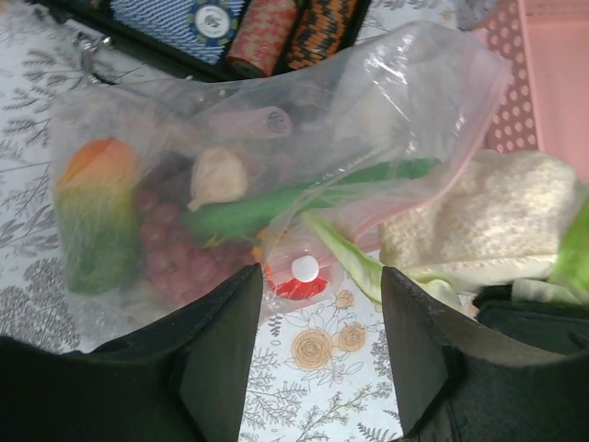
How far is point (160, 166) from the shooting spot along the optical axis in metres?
0.338

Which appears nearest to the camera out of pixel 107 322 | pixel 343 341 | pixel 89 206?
pixel 89 206

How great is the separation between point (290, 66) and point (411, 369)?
0.302 meters

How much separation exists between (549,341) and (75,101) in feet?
1.250

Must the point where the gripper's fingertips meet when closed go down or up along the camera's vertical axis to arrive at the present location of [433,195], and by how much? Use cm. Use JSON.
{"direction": "up", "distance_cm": 3.1}

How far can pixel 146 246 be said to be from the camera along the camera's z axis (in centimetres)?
32.9

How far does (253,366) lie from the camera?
37.3 cm

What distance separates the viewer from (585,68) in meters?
0.429

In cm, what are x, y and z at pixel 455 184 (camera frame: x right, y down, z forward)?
(7.1, -1.6, 16.9)

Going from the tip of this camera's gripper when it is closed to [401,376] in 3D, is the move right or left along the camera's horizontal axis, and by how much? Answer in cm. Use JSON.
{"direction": "right", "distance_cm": 1.9}

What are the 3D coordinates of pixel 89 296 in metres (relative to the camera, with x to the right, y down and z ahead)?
(-0.173, 0.064, 0.349)

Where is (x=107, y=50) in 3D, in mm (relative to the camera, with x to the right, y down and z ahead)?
(-160, -147, 353)

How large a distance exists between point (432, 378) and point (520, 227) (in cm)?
10.0

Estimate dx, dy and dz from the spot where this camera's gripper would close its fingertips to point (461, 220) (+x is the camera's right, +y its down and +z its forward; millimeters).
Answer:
(59, -21, 10)

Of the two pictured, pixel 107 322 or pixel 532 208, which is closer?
pixel 532 208

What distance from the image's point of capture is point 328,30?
1.117 ft

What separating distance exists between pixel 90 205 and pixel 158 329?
0.906ft

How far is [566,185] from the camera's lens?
0.148 meters

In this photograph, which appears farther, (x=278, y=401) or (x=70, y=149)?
(x=278, y=401)

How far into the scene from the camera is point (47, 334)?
34.6 cm

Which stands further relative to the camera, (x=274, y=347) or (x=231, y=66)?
(x=274, y=347)

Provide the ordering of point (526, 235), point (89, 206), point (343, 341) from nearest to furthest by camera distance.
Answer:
point (526, 235) < point (89, 206) < point (343, 341)

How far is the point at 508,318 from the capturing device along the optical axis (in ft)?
0.509

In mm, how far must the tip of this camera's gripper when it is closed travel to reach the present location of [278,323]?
242

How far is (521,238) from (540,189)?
0.070 feet

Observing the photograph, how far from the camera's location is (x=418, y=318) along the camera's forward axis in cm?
9.4

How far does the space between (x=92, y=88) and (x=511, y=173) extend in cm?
34.0
